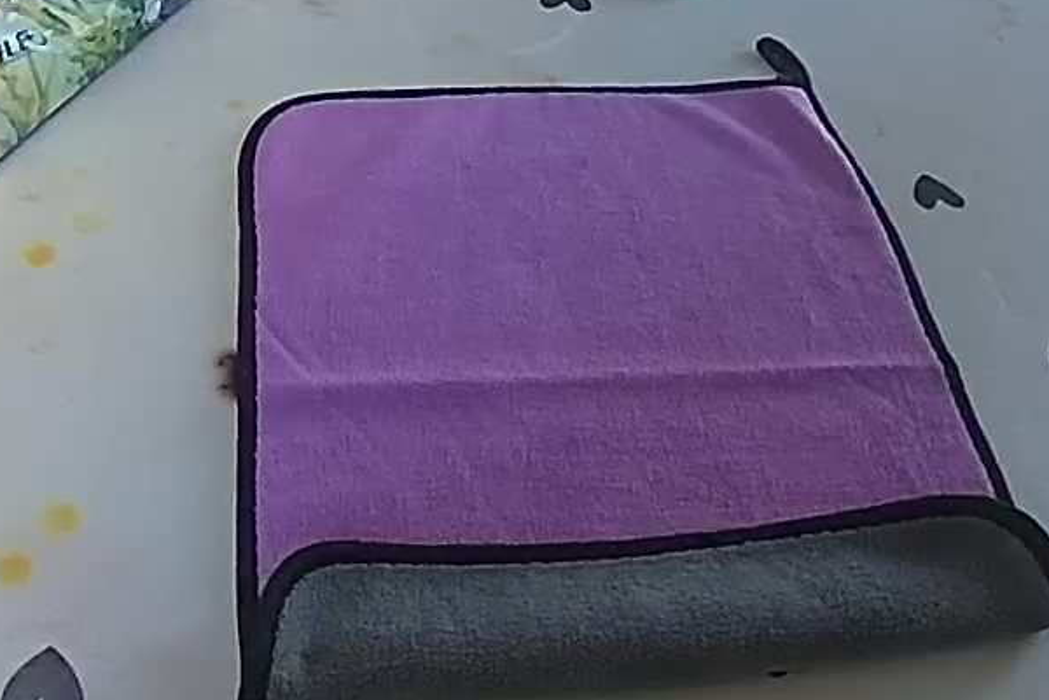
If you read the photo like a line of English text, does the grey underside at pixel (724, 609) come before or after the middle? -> after
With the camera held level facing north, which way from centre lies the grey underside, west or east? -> east
